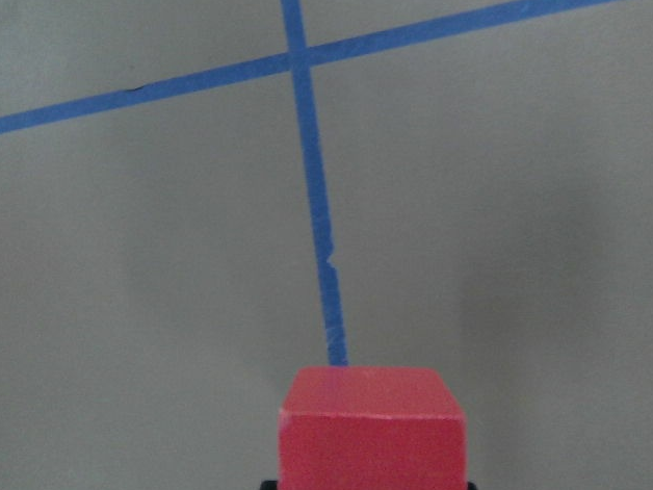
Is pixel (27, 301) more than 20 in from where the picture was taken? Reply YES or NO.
NO
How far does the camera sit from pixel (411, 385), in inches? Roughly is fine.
It's about 6 in away.
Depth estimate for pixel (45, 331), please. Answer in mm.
Pixel (45, 331) sits about 279 mm away.
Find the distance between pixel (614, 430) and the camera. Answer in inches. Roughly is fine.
The camera is 8 in from pixel (614, 430).
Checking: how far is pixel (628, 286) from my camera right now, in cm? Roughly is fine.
Estimated at 21 cm.
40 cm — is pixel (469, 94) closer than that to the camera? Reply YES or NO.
YES
